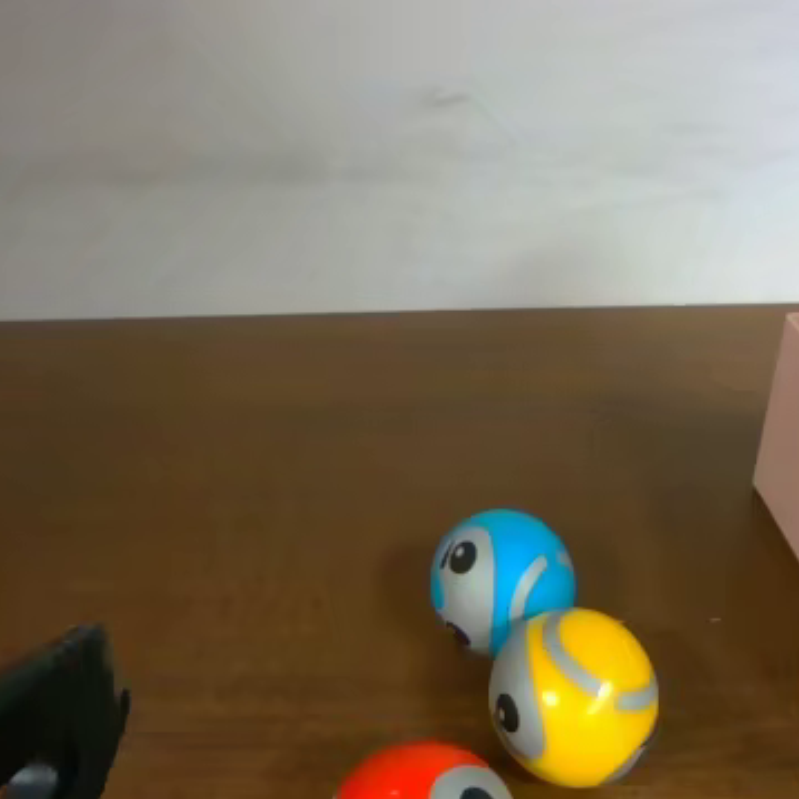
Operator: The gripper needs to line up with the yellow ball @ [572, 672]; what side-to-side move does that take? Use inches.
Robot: Right: 1.3 in
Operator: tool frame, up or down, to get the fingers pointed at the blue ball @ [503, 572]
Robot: Down
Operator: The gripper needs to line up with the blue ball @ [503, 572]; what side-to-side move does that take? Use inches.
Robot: Right: 0.5 in
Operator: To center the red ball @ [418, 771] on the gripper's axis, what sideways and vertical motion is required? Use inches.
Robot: Left: 0.6 in, then down: 4.4 in
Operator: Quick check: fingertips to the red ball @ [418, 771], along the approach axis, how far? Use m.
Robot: 0.067 m
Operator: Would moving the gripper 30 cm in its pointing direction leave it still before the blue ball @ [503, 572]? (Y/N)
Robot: N
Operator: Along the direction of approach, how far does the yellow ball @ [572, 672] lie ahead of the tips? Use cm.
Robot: 10.1 cm
